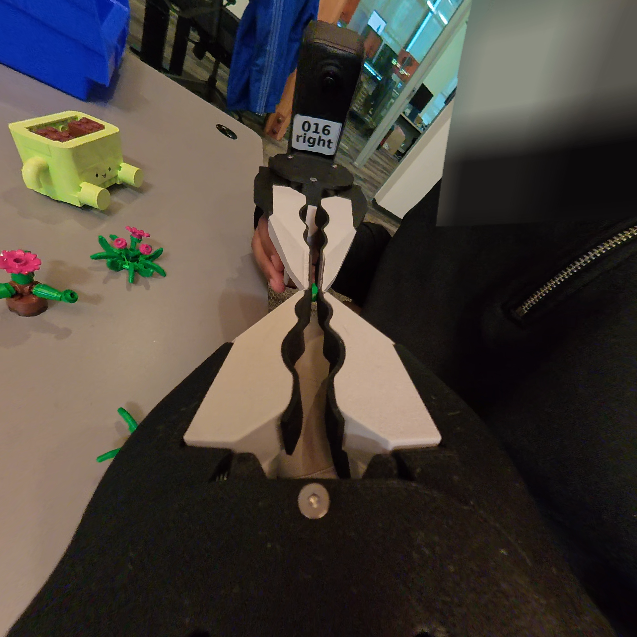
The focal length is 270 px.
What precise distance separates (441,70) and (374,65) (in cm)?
121.4

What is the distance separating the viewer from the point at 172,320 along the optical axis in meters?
0.197

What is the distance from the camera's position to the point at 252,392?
3.01 inches

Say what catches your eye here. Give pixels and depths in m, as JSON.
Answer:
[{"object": "black jacket", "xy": [517, 344], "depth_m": 0.173}, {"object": "grey table", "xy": [172, 206], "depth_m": 0.265}, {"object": "lime-green pot", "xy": [70, 157], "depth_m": 0.180}]

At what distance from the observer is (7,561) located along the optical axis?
0.103 m

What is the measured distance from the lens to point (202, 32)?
1.498 metres

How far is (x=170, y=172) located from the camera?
295 millimetres

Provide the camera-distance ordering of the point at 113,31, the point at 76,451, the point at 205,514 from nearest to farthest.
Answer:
the point at 205,514, the point at 76,451, the point at 113,31

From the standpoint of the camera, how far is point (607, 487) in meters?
0.129

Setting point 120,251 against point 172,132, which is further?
point 172,132

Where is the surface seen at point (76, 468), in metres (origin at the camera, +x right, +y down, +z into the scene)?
(-0.115, 0.071, 0.127)

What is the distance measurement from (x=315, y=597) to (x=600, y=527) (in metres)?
0.177

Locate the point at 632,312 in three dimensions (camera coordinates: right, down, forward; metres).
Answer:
(0.157, -0.003, 0.134)

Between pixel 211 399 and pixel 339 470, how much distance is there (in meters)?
0.171

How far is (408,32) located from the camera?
13.862ft

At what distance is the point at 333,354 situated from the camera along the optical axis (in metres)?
0.103

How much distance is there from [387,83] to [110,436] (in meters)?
5.980

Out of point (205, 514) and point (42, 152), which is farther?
point (42, 152)
